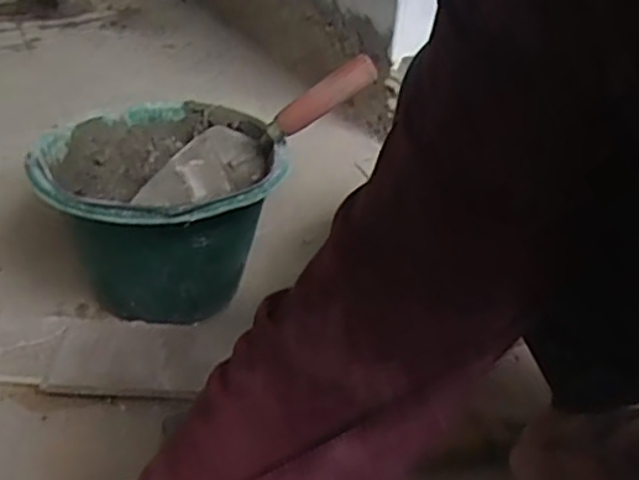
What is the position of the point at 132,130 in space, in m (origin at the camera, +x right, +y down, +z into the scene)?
(-0.224, -0.131, 0.843)

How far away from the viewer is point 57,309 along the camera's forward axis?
29.94 inches

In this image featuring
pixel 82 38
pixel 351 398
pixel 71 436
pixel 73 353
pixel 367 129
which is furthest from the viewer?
pixel 82 38

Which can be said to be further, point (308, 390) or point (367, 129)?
point (367, 129)

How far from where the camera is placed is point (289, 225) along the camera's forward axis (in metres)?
0.911

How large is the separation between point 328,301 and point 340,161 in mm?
983

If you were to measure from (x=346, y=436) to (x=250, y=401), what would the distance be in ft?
0.131

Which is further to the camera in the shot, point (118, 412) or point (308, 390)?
point (118, 412)

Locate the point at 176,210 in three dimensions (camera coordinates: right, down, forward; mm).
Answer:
(-129, -26, 634)

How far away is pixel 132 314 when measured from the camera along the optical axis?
0.744m

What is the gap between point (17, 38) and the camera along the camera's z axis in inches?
60.41

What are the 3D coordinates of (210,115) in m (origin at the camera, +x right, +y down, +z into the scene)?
(-0.131, -0.150, 0.852)

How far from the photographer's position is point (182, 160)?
0.769 meters

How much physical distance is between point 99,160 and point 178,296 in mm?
198

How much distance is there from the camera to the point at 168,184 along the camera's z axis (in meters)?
0.766

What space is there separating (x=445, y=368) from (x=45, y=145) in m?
0.582

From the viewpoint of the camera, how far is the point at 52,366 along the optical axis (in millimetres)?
674

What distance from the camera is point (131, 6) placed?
1.914 m

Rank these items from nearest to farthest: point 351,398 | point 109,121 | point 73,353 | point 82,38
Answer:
point 351,398 → point 73,353 → point 109,121 → point 82,38

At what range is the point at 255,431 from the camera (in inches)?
11.04

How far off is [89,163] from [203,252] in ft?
0.641

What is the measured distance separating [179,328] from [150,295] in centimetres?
5.1

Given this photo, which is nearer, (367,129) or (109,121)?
(109,121)
